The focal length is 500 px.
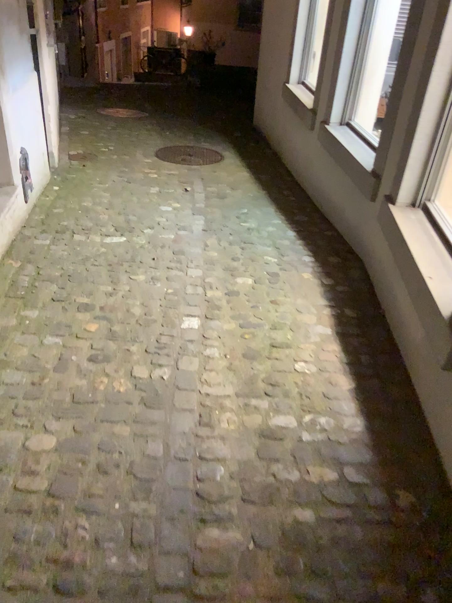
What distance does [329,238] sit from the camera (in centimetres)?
332

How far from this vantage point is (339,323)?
234 cm

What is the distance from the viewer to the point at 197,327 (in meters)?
2.26

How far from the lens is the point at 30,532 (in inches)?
52.1

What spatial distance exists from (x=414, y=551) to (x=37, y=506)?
1036 millimetres

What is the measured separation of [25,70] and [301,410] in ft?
8.98

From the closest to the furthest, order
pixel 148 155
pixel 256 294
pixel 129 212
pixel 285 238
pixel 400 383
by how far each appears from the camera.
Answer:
1. pixel 400 383
2. pixel 256 294
3. pixel 285 238
4. pixel 129 212
5. pixel 148 155

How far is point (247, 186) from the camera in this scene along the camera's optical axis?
4258mm

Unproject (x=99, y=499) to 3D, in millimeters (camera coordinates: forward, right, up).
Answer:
(1426, -361, -584)

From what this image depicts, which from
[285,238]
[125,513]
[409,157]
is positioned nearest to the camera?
[125,513]

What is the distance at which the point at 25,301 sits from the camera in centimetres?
237

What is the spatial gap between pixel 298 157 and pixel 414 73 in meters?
2.24

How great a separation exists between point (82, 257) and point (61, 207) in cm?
83

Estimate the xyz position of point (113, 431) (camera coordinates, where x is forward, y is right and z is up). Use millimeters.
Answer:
(1665, -374, -454)

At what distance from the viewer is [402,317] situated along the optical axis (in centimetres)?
212

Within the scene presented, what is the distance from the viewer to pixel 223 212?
363 centimetres

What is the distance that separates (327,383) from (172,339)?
69cm

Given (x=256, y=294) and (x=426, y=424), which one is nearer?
(x=426, y=424)

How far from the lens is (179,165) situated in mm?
4688

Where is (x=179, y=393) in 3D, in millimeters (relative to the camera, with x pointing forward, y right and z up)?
(1864, -173, -368)

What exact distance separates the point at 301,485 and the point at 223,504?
0.80ft

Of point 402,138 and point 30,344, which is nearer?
point 30,344

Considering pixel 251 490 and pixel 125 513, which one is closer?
pixel 125 513
